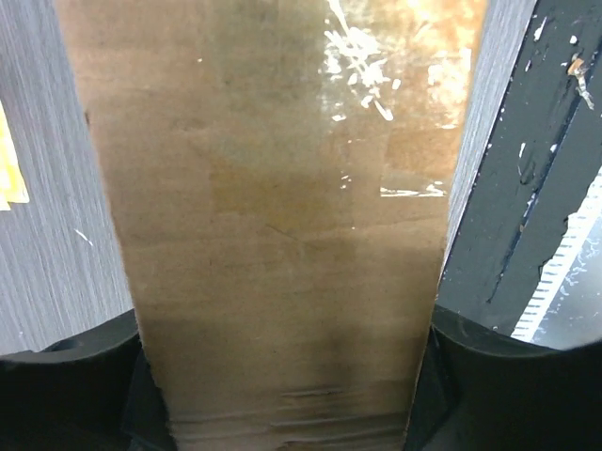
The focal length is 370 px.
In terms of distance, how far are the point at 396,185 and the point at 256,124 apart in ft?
0.086

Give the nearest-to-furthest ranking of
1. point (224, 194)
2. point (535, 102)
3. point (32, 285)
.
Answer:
point (224, 194)
point (535, 102)
point (32, 285)

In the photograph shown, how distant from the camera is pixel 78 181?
346 millimetres

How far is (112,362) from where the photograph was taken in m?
0.064

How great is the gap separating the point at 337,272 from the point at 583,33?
1.101ft

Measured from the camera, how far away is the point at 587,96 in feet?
0.980

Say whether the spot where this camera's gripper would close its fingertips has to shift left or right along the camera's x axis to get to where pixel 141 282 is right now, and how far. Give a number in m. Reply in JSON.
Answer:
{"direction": "left", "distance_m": 0.027}

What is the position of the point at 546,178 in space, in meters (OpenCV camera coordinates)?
(0.224, -0.044, 0.334)

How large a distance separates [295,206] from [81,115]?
0.329 metres

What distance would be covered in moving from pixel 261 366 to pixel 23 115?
1.169 feet

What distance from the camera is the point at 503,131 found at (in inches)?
12.49

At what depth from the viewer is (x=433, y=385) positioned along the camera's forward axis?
7.8cm

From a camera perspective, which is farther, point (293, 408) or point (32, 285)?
point (32, 285)

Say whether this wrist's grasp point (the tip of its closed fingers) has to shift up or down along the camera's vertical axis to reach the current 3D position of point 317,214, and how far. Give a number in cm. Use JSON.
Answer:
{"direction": "up", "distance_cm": 2.1}

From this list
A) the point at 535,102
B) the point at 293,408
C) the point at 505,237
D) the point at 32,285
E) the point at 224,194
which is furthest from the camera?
the point at 32,285

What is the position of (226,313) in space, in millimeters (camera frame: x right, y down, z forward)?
(-15, 17, 74)

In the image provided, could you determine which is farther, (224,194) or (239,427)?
(239,427)

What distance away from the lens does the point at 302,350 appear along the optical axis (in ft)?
0.258

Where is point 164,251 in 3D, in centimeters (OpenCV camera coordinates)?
(-2.5, 0.4, 6.7)

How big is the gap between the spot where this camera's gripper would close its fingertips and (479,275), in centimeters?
30.7

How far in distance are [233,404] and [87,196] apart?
33.7 cm

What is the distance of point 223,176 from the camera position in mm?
62

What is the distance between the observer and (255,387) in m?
0.082

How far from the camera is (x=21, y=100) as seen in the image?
0.311 metres

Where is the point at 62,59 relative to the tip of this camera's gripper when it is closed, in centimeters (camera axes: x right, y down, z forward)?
(-19.0, -15.4, 14.6)

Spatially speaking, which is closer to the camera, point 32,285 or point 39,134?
point 39,134

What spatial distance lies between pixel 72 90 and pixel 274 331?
0.327m
